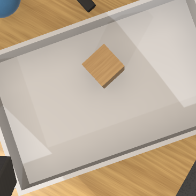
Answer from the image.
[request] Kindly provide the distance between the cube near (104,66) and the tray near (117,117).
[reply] ~7.3 cm
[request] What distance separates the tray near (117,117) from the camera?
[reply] ~36.2 cm
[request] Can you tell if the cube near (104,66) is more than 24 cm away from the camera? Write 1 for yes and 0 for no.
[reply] 1
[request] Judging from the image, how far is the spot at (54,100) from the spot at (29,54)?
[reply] ~6.9 cm
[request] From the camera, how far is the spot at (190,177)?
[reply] ~35.6 cm
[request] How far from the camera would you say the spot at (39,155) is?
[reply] ~36.8 cm
